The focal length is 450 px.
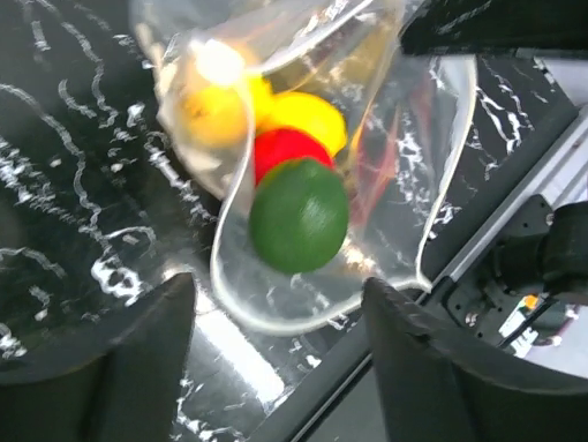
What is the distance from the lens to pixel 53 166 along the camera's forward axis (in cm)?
37.3

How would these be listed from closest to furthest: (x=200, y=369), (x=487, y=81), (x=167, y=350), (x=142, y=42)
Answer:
(x=167, y=350), (x=200, y=369), (x=142, y=42), (x=487, y=81)

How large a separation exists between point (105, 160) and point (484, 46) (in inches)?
12.58

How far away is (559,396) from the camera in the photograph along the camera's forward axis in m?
0.049

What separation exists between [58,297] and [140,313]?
29.5cm

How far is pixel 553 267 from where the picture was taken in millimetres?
406

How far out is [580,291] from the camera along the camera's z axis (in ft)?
1.281

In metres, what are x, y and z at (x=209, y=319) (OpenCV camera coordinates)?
(-0.075, 0.087, 0.395)

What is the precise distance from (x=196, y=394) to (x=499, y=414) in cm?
35.9

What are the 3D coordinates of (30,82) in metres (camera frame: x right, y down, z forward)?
(-0.225, -0.118, 0.378)

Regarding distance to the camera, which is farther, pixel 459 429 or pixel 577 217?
pixel 577 217

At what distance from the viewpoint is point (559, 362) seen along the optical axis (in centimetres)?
52.4

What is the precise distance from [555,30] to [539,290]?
36.8cm

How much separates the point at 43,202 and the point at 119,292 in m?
0.097

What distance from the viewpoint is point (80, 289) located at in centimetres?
36.3

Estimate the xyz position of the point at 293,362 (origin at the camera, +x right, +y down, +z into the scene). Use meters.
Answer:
(-0.001, 0.132, 0.415)

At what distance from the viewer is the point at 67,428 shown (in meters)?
0.073

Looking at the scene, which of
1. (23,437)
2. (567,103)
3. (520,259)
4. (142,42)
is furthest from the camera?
(567,103)

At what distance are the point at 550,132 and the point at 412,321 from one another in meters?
0.582

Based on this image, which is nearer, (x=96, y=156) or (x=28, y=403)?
(x=28, y=403)

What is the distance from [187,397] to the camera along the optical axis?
14.86 inches

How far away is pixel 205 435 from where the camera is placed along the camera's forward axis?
37.7cm

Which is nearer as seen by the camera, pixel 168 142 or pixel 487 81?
pixel 168 142
